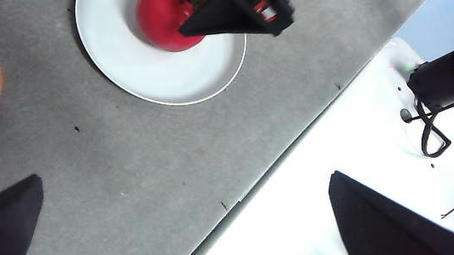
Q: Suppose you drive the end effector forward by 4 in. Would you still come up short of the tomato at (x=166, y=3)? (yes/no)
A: Yes.
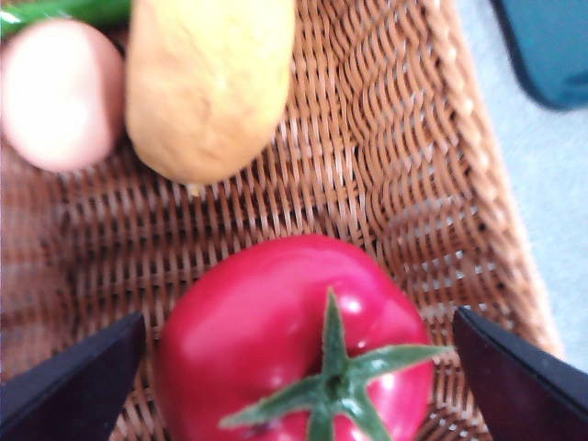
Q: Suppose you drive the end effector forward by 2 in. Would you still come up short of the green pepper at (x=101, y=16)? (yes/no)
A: Yes.
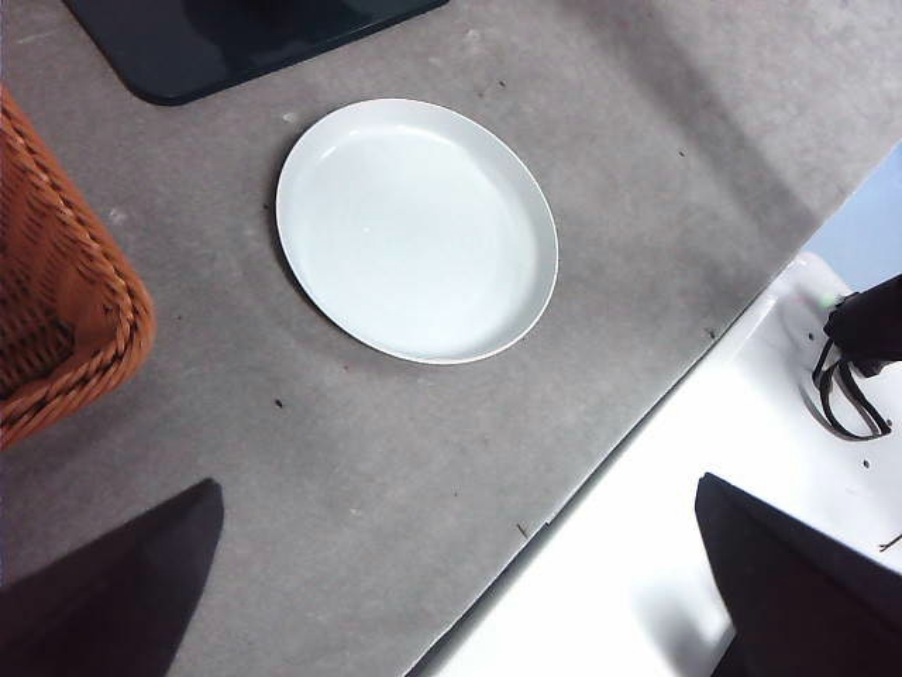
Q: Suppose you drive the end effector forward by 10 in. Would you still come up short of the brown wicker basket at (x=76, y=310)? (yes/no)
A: No.
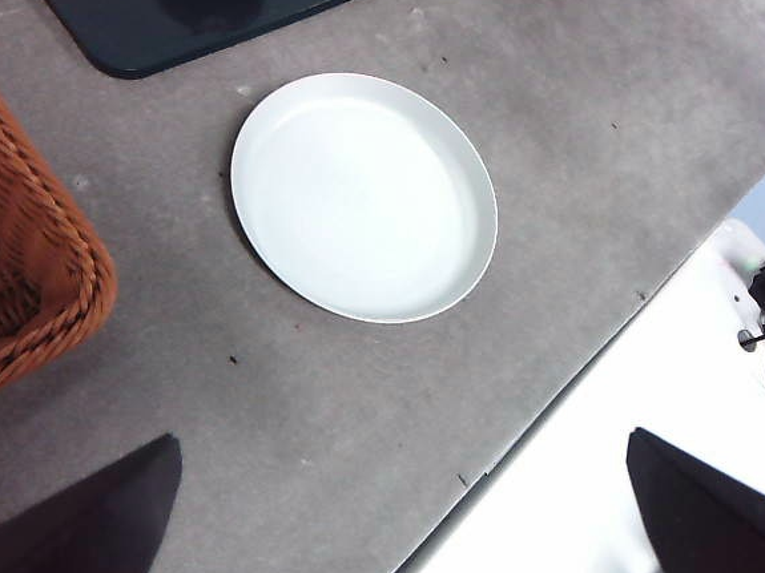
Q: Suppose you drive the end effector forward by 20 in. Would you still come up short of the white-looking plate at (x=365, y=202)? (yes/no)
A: No.
